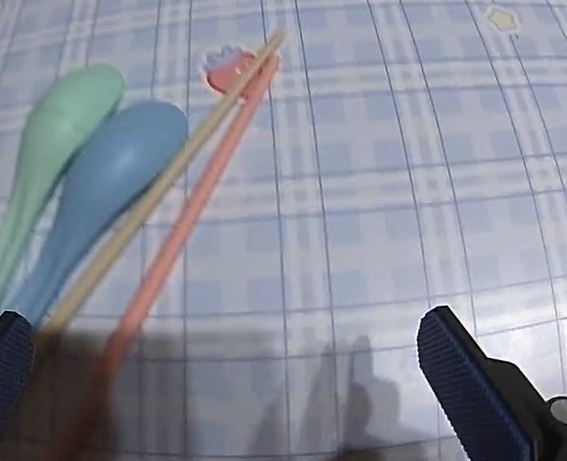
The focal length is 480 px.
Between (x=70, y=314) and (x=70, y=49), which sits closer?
(x=70, y=314)

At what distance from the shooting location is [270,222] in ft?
0.58

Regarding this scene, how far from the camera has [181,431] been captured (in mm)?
153

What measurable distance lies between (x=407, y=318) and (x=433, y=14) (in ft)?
0.46

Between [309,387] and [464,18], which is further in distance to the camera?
[464,18]

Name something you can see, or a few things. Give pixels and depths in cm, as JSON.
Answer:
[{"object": "blue spoon", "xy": [118, 164], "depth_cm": 16.8}, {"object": "beige chopstick", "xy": [172, 180], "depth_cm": 18.1}, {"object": "blue checked tablecloth", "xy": [458, 48], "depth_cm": 19.7}, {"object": "mint green spoon", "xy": [48, 156], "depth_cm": 17.2}]

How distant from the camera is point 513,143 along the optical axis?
0.18 m

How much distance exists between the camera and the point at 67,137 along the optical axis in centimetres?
17.3

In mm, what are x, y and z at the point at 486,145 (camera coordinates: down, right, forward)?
(-33, 84, 182)

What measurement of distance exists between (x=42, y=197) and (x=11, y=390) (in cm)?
10.4

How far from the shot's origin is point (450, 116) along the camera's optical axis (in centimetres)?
18.6

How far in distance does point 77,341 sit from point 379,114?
0.485ft

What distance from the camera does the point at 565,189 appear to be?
174 mm

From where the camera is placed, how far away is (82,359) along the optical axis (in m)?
0.16

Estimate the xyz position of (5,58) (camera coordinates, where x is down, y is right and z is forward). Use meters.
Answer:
(-0.089, -0.146, 0.209)

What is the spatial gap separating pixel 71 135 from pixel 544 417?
18.1 centimetres

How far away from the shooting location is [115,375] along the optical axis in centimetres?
15.9
